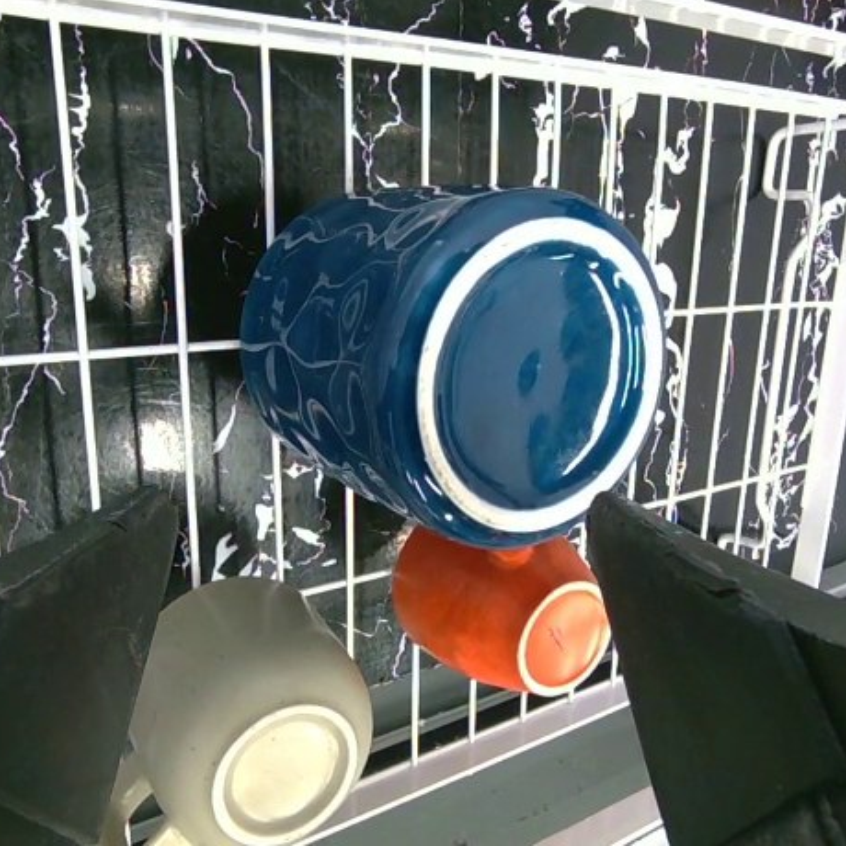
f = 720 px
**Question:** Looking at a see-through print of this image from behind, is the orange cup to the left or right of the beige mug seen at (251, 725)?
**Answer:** Left.

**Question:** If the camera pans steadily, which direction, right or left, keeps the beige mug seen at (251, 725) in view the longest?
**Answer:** Left.

